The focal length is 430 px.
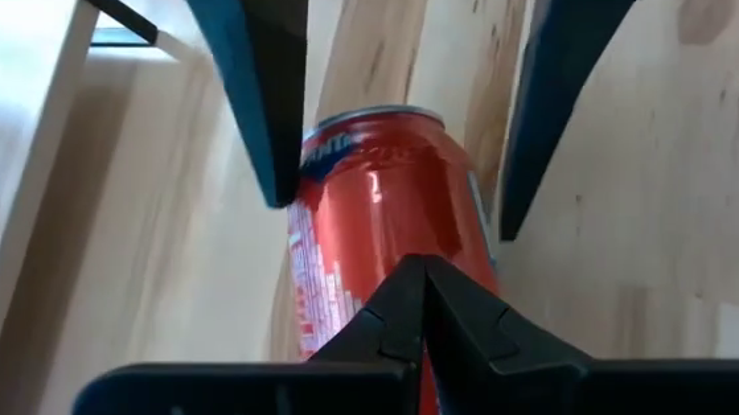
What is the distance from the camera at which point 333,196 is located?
0.12 m

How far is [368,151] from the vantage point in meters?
0.12

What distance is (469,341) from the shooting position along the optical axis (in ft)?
0.21

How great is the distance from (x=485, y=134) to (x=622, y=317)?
0.09 metres

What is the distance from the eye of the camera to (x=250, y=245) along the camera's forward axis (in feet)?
0.67

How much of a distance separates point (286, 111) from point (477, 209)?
6.4 cm

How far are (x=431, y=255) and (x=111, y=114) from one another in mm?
232

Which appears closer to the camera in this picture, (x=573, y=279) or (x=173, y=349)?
(x=573, y=279)

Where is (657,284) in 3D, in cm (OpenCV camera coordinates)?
(10.0, 2.7, 14.5)

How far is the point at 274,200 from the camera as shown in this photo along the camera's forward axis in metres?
0.12

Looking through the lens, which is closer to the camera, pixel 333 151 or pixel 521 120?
pixel 521 120

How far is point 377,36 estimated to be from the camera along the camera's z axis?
0.20 metres

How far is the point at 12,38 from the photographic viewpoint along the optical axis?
0.22 m

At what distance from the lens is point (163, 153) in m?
0.23

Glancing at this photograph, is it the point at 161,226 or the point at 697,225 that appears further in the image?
the point at 161,226

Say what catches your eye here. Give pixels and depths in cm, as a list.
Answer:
- glossy red metal can (382, 238): 11.6 cm

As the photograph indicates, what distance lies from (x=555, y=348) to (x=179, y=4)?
0.27 metres

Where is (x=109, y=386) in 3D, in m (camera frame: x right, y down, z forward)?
(-0.021, 0.015, 0.036)
